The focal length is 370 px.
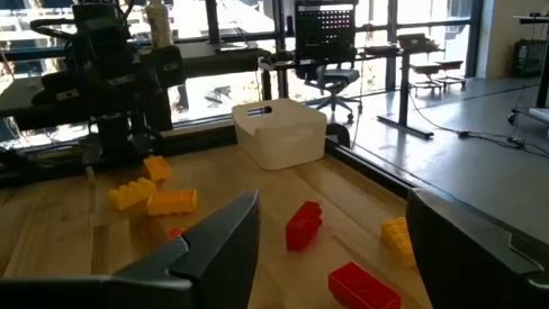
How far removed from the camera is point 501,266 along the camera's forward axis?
0.202ft

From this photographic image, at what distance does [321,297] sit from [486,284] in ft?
1.043

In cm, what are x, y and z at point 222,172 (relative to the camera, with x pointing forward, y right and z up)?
(66.3, -9.2, -3.1)

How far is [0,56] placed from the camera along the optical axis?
8.623ft

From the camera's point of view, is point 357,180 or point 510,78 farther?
point 510,78

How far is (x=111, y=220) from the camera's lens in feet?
1.738

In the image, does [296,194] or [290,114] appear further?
[290,114]

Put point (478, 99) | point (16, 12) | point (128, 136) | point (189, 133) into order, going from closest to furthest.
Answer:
point (128, 136), point (189, 133), point (16, 12), point (478, 99)

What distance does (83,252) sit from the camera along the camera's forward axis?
0.463 metres

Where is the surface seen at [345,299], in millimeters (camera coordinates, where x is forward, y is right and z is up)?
(343, 68, -136)

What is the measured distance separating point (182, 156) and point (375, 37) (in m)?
3.614

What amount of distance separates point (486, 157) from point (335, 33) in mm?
1470

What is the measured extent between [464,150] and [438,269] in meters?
3.075

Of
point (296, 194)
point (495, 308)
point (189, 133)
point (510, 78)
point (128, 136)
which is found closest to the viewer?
point (495, 308)

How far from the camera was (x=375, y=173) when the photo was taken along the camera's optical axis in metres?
0.586

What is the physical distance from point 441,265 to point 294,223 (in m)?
0.353

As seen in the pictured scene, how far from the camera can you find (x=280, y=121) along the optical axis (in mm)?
795

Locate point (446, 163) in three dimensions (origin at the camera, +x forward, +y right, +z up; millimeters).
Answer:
(2589, 1266, -66)

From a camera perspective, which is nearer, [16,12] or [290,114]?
[290,114]

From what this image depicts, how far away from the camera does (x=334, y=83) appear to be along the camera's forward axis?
2.818 metres

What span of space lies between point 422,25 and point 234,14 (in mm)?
2347

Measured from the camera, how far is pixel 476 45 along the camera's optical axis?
4.413 m

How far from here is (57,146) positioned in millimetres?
764
